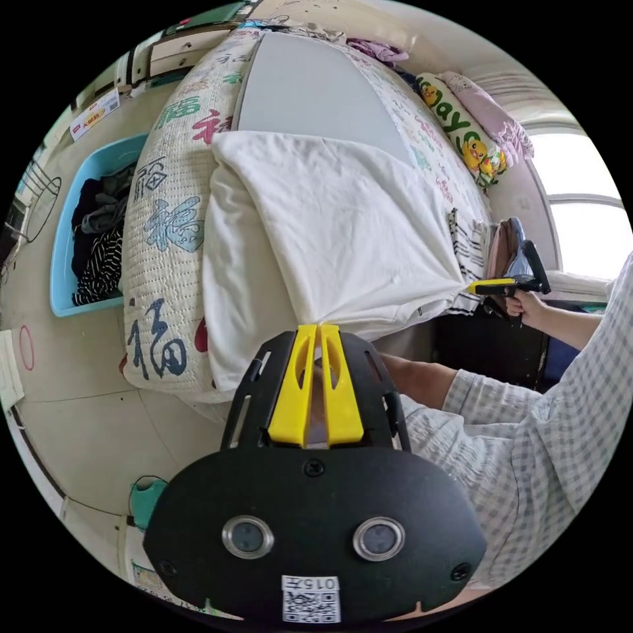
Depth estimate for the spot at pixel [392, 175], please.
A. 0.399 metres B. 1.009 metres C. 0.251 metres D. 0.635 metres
C
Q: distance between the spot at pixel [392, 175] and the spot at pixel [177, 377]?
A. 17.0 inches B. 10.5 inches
A
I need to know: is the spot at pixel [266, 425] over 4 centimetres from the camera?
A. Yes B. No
A
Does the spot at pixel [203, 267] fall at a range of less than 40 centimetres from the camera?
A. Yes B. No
A
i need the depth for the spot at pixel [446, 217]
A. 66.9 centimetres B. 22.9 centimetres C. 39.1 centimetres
C
